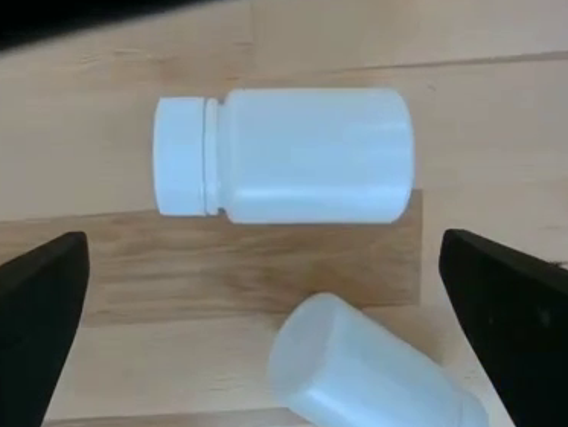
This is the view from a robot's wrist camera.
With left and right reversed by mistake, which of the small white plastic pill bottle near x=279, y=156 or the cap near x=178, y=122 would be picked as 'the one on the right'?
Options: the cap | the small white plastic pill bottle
the cap
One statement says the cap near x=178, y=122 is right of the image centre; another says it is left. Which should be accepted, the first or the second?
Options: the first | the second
the second
